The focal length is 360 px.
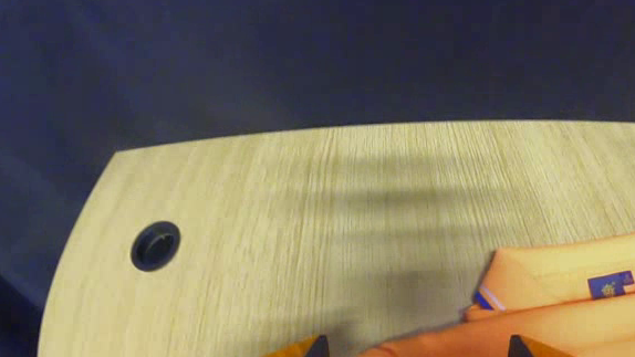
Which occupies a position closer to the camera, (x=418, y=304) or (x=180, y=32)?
(x=418, y=304)

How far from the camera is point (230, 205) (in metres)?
0.342

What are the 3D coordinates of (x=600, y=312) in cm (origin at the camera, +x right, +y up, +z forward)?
(17.9, -10.1, 16.1)

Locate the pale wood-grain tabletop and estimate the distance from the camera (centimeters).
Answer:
(330, 202), 30.6 centimeters

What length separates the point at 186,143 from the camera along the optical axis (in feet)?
1.437

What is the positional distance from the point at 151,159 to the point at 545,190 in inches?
18.25

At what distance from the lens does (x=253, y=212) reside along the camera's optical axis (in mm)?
322

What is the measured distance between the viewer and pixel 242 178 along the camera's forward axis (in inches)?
14.32

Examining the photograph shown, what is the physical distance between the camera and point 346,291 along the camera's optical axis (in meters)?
0.244

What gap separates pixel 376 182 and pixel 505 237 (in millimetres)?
123

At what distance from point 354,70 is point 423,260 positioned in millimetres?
199

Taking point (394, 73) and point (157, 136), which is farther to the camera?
point (157, 136)

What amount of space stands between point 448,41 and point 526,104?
0.382 feet

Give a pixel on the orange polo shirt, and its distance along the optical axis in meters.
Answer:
[585, 348], 0.149 meters

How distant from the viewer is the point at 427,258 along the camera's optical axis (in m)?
0.243

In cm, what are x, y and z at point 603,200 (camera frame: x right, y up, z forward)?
(24.2, -1.8, 23.1)

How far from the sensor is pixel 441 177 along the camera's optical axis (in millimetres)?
296

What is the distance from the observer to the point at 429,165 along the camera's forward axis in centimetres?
30.9

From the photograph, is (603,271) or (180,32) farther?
(180,32)
